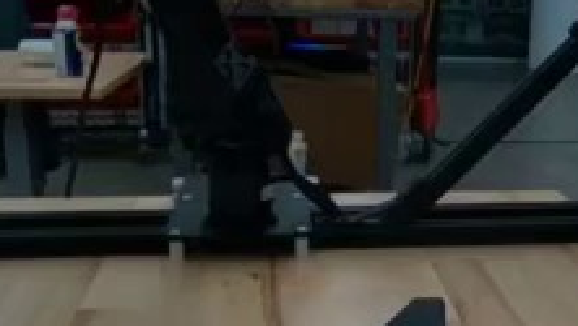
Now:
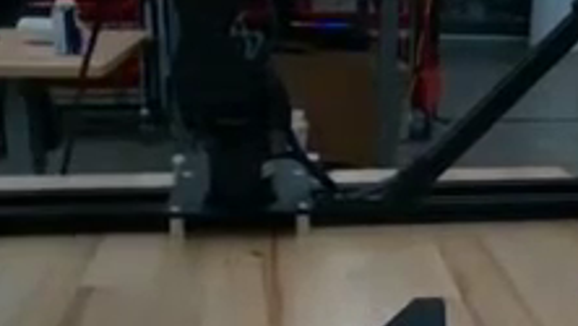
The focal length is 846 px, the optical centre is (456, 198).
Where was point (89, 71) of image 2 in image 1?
[92, 93]
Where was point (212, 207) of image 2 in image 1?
[211, 230]
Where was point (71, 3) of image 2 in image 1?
[72, 26]
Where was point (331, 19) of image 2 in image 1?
[331, 41]
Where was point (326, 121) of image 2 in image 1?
[325, 143]
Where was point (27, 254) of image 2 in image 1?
[27, 276]
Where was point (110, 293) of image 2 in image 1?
[110, 316]
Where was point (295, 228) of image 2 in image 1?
[294, 251]
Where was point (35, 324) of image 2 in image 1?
out of view
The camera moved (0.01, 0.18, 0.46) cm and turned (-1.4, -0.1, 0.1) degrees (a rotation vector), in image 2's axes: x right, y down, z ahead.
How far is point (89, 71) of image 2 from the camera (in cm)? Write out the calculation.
Match in image 1: (92, 93)
Lens distortion: small
Corrected for the turn = (92, 93) rotated by (1.4, 0.1, -0.1) degrees = (92, 73)
Shift in x = 92 - 89 = 3 px, too small to triangulate
Estimated depth ≈ 221.1 cm
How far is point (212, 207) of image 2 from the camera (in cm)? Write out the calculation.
Match in image 1: (211, 230)
Lens distortion: small
Corrected for the turn = (211, 230) rotated by (1.4, 0.1, -0.1) degrees = (213, 210)
Shift in y = 210 - 207 = 3 px, too small to triangulate
Estimated depth ≈ 74.8 cm
